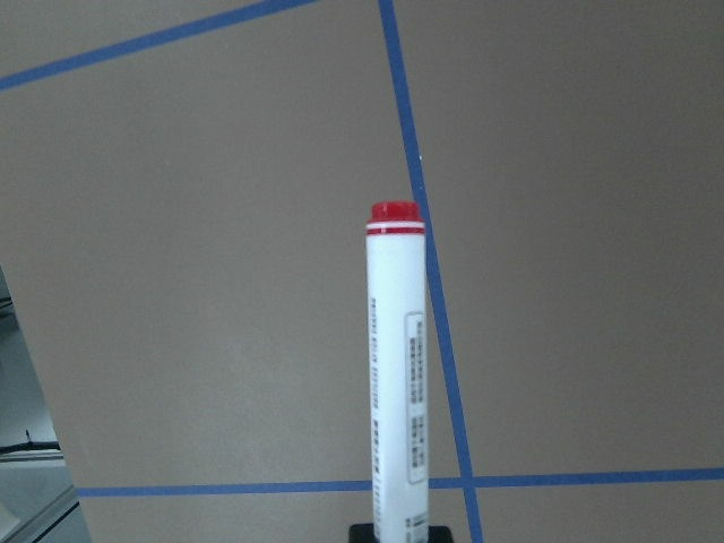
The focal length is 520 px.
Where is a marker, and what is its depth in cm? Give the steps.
Location: (396, 226)
Edge pixels: (370, 372), (426, 371)
Apparent size = sqrt((426 - 370)**2 + (372 - 371)**2) = 56 px
True size ~ 1.4 cm
Depth = focal length * true size / apparent size = 520 * 1.4 / 56 = 13.0 cm
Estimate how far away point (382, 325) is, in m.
0.126
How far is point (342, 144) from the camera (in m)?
0.389
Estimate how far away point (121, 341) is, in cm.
47.7
